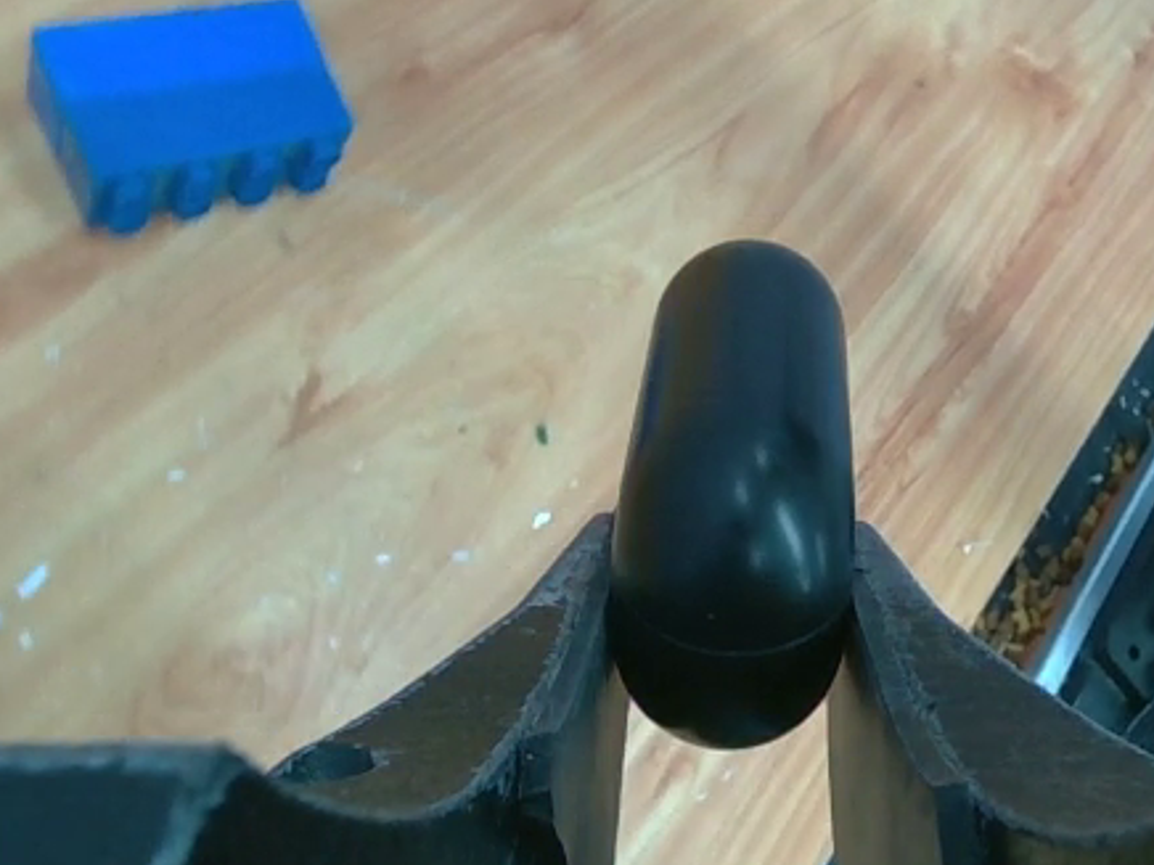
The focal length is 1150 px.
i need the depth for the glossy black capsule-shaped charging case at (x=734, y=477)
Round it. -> 5 inches.
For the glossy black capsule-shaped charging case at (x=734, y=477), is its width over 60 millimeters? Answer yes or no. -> No.
